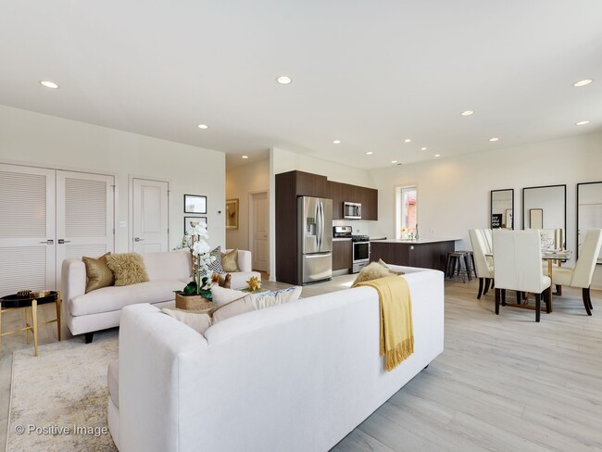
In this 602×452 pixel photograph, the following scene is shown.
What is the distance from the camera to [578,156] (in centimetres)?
524

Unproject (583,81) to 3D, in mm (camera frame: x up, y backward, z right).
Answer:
(1615, -3186, 3143)

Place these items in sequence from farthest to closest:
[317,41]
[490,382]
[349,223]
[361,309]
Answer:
[349,223] > [317,41] > [490,382] > [361,309]

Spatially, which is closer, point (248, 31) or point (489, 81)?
point (248, 31)

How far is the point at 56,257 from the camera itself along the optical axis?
14.1 feet

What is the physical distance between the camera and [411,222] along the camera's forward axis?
7.75 metres

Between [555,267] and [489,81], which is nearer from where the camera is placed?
[489,81]

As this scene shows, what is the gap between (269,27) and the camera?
2.30 m

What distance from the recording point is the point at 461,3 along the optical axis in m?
2.03

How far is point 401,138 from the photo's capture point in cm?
527

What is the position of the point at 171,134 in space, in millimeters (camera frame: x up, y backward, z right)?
(1597, -5004, -2262)

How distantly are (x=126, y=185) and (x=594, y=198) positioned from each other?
818 centimetres

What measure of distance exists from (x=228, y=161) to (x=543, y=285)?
21.0ft

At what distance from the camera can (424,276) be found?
211cm

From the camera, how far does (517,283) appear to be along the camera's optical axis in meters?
3.58

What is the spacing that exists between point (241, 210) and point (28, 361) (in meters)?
5.51

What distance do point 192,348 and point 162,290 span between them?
103 inches

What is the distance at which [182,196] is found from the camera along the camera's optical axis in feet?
18.3

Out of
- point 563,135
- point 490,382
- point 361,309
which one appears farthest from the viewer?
point 563,135

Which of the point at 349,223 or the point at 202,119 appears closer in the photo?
the point at 202,119

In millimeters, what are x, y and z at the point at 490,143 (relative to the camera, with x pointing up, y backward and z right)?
(1626, -5605, 3714)

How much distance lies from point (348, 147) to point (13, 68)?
495 cm

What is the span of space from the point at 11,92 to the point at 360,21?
4158mm
